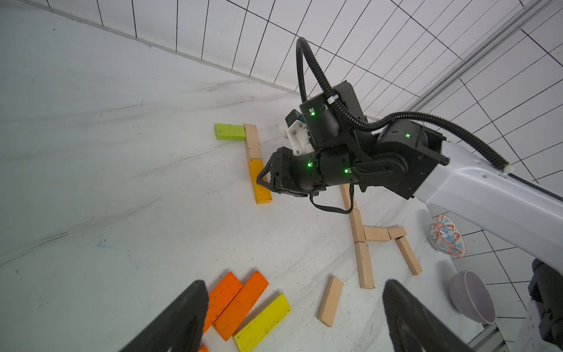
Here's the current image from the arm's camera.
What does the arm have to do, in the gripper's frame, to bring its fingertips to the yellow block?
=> 0.043m to the left, then 0.226m down, then 0.108m forward
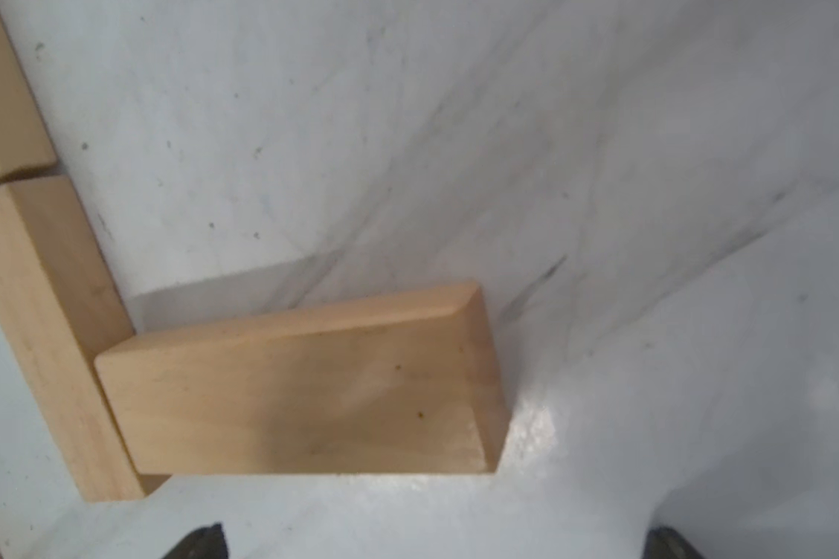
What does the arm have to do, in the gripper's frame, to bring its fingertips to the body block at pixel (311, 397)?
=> 0.024m to the left, then 0.027m up, then 0.011m forward
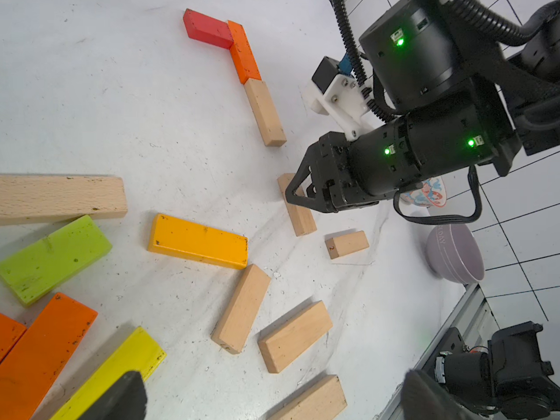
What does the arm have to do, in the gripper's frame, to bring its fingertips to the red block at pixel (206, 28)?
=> 0.075m to the left, then 0.115m up, then 0.372m forward
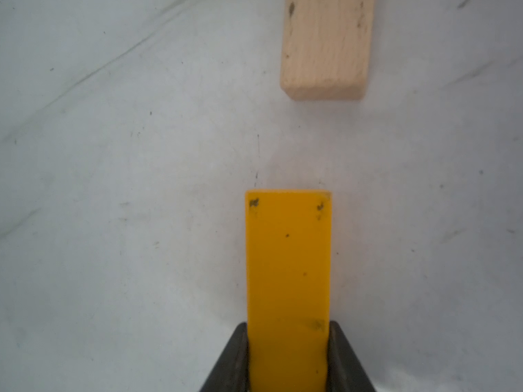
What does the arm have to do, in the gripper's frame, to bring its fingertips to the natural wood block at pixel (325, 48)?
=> 0.011m to the right, then 0.096m up, then 0.023m forward
